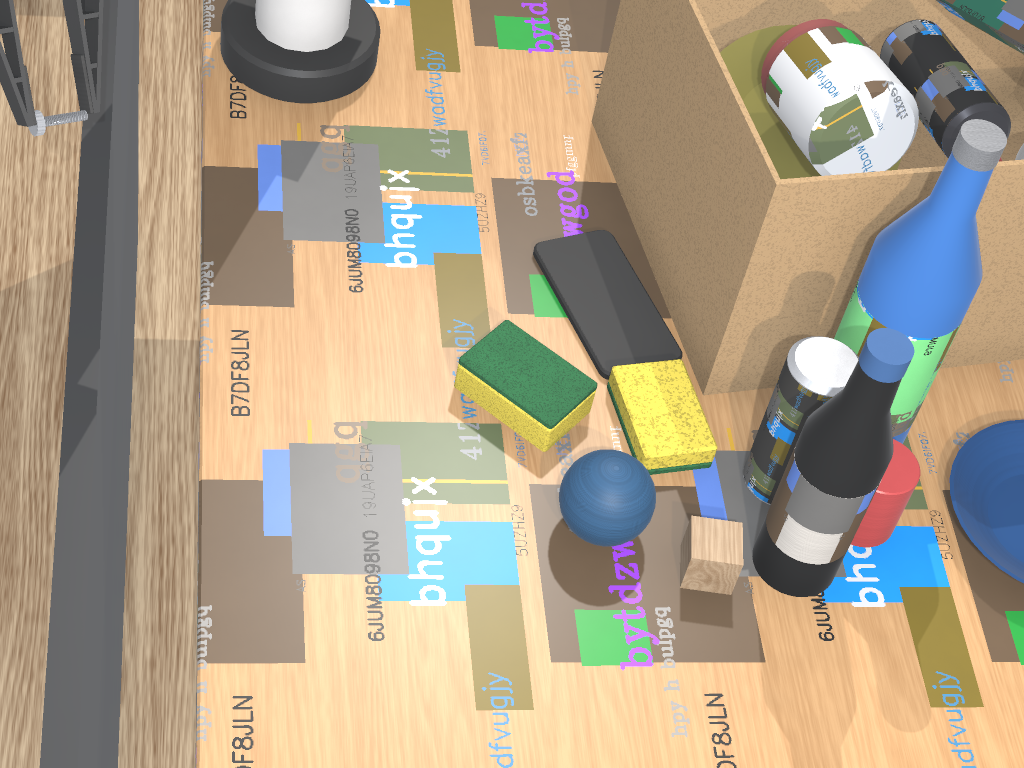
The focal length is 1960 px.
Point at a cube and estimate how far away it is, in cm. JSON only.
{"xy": [711, 555], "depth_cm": 132.1}
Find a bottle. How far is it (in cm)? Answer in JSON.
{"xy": [833, 473], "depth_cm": 125.2}
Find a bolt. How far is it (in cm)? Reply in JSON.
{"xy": [55, 120], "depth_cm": 111.8}
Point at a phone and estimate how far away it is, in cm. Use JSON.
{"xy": [605, 301], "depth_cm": 149.7}
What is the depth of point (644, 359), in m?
1.465
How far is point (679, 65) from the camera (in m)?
1.438
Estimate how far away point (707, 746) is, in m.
1.266
